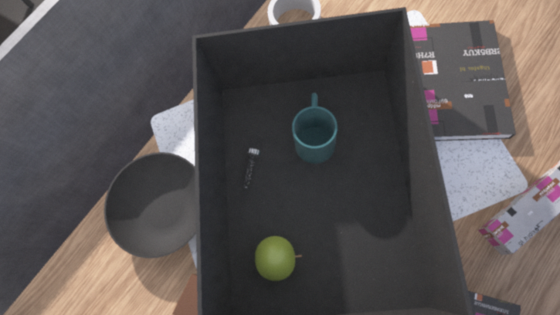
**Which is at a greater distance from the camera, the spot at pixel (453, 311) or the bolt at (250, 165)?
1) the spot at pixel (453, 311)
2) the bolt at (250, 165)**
2

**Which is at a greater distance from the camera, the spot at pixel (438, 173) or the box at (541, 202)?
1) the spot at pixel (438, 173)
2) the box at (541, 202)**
2

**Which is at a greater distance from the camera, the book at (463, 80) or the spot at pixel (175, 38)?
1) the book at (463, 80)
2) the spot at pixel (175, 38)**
2

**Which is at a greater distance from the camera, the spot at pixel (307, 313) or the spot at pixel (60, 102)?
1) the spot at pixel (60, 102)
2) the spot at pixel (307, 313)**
1

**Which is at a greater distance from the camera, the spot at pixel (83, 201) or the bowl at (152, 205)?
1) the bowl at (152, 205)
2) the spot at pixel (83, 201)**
2

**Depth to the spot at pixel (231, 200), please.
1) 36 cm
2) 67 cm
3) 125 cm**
2

